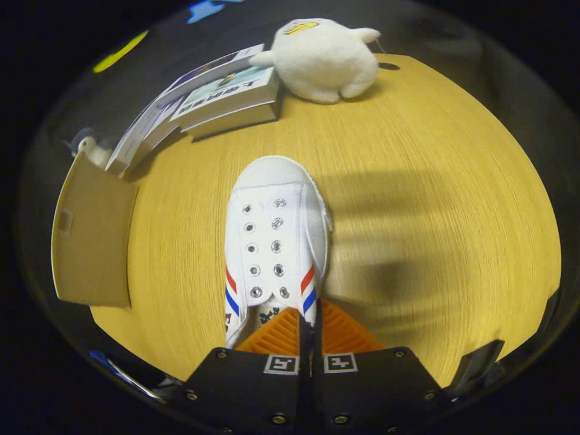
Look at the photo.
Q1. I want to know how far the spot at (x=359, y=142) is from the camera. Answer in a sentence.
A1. The distance between the lens and the spot at (x=359, y=142) is 20.7 centimeters.

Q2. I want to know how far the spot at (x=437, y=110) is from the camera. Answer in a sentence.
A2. The distance between the lens and the spot at (x=437, y=110) is 19.5 centimeters.

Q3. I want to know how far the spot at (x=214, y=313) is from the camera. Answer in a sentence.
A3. The distance between the lens and the spot at (x=214, y=313) is 18.4 centimeters.

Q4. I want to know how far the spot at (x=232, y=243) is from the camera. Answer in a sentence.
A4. The distance between the lens and the spot at (x=232, y=243) is 14.8 centimeters.

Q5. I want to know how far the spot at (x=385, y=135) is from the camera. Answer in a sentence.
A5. The distance between the lens and the spot at (x=385, y=135) is 20.1 centimeters.

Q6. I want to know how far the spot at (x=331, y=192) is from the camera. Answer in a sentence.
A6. The distance between the lens and the spot at (x=331, y=192) is 19.3 centimeters.

